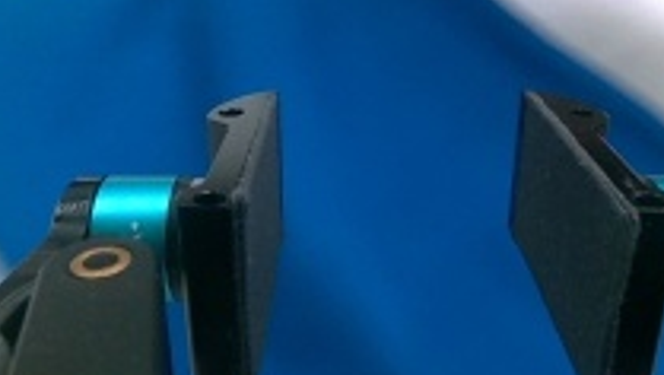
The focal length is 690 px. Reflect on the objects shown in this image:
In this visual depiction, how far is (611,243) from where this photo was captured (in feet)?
0.275

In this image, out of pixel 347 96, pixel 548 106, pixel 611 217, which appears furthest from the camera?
pixel 347 96

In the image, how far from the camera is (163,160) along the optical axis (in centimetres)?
18.2

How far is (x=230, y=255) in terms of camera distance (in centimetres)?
8.3

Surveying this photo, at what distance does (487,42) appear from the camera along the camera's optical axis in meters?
0.229

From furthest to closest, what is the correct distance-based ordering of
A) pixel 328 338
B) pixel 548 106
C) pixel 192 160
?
pixel 192 160 > pixel 328 338 > pixel 548 106

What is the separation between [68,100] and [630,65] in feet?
0.638

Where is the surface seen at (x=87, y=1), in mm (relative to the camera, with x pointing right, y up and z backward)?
(-74, 56, -206)

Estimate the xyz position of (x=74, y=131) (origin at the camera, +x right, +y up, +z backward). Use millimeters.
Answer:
(-68, 15, -182)

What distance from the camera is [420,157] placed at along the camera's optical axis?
0.654 feet

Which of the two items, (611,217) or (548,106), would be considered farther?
(548,106)

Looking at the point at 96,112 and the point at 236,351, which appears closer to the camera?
the point at 236,351

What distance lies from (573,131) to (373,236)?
89 mm

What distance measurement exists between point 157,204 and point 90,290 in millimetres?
19

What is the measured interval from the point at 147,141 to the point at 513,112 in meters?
0.111

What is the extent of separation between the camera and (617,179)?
86 millimetres

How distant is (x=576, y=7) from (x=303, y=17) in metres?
0.115

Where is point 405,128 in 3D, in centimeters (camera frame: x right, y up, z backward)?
(2.2, 1.8, -20.4)

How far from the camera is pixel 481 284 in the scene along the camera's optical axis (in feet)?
0.588

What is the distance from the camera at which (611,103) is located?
230 mm

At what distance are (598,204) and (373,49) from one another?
142 millimetres

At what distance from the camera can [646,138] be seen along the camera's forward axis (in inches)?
8.91

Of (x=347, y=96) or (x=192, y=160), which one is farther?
(x=347, y=96)
